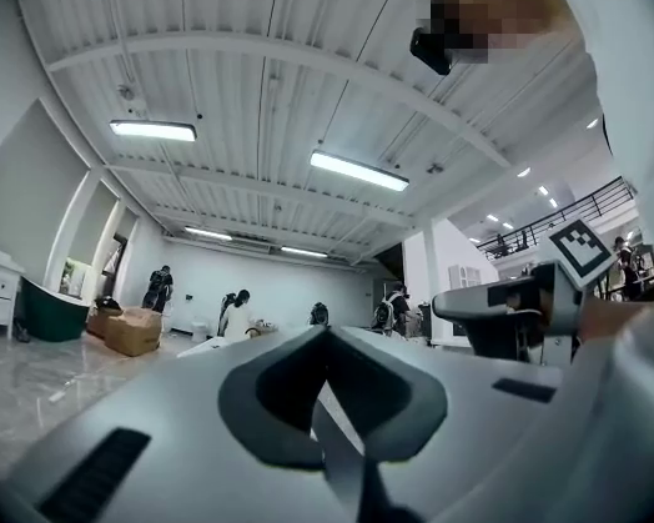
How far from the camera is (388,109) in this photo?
4.666 ft

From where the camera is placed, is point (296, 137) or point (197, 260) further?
point (197, 260)

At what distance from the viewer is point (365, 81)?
1053 mm

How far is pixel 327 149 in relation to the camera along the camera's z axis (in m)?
1.997

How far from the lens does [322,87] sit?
4.153 feet

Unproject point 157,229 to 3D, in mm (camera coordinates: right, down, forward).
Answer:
(-4608, -755, 4034)

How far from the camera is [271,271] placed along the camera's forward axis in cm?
506.0

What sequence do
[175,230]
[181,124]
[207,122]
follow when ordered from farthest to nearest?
[175,230] → [207,122] → [181,124]

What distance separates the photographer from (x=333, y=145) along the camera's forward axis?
1941mm

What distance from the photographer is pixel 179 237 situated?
4.479m

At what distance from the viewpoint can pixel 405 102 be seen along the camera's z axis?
3.875 feet

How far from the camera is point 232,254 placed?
4872mm

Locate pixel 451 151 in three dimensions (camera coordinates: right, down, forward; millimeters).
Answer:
(1533, -1300, 1812)

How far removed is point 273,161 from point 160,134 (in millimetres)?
1412

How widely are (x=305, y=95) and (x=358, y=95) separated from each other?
0.504m

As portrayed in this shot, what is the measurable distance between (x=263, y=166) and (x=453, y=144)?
8.110ft

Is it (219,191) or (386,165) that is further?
(219,191)

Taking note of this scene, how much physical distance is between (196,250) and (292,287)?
2911 mm

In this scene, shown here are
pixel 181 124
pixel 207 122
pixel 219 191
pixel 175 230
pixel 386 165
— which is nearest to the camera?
pixel 181 124

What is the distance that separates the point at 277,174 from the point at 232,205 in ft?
4.926

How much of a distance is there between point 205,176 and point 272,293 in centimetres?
336.9

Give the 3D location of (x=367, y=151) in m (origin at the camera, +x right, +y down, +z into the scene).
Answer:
(0.496, -1.312, 1.998)
